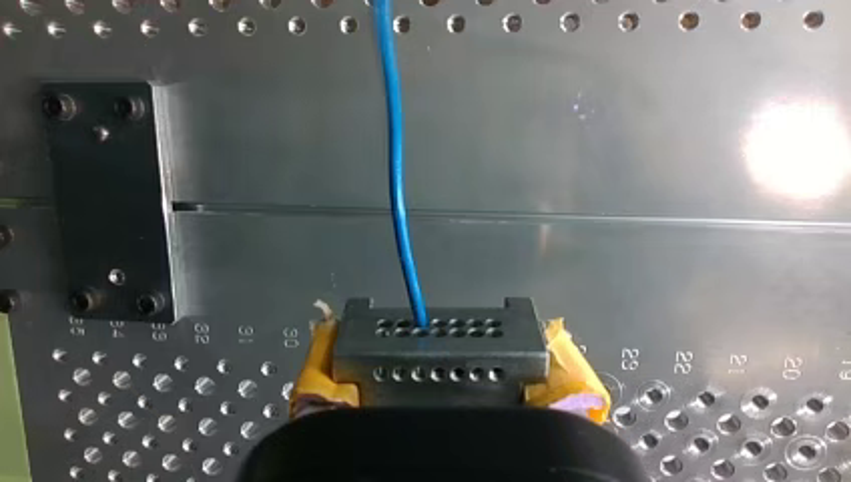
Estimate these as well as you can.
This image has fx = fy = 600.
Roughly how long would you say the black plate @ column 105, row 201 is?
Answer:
It's about 9.8 cm long.
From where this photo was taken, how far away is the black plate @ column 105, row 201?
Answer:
I'd say 25.1 cm.
